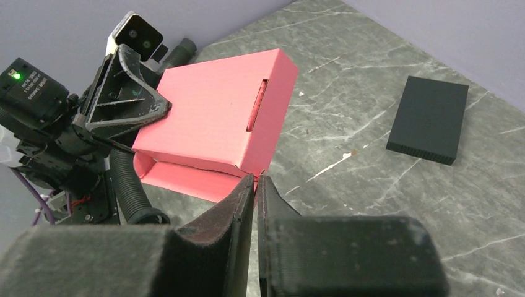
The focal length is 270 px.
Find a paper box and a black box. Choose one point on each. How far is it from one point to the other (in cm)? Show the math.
Paper box: pixel (208, 145), depth: about 16.9 cm
Black box: pixel (423, 138), depth: about 43.3 cm
Difference across the image: about 29.1 cm
Depth difference = 43.3 - 16.9 = 26.4 cm
Distance = sqrt(difference across the image^2 + depth difference^2) = sqrt(29.1^2 + 26.4^2) = 39.3 cm
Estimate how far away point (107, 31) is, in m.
0.63
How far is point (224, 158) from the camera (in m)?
0.16
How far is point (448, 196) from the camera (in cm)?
40.2
